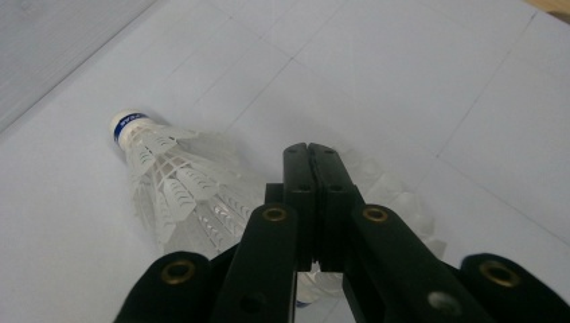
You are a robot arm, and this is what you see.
* **the spot at pixel (136, 136) distance to camera:** 167 millimeters
* **3D distance between the spot at pixel (374, 97) and the spot at pixel (449, 49):** 73 millimeters
* **the spot at pixel (460, 217) observed depth:** 179 millimeters
* **the spot at pixel (374, 97) camera depth:** 205 millimeters
* **depth at the spot at pixel (499, 203):** 182 millimeters
